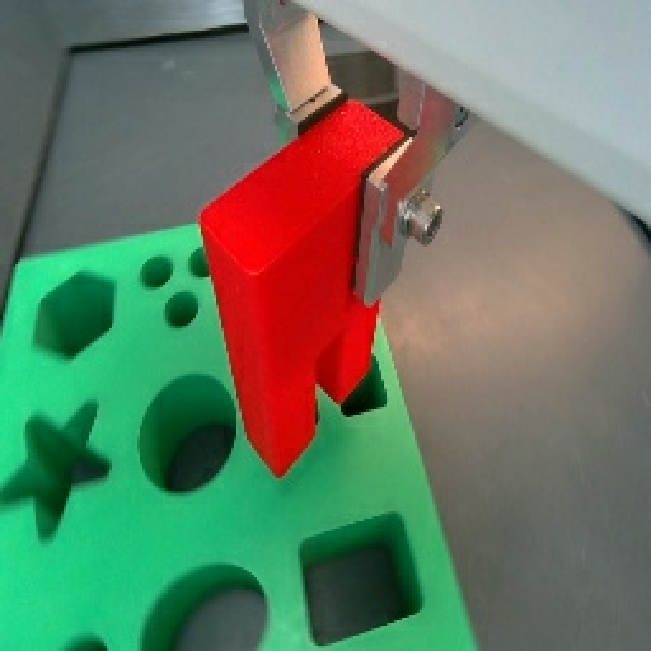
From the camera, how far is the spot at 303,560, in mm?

210 millimetres

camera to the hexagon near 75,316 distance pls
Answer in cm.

27 centimetres

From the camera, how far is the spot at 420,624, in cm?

17 centimetres

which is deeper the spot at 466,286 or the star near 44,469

the spot at 466,286

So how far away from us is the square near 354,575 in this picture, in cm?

23 centimetres

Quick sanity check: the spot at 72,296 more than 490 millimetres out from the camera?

no

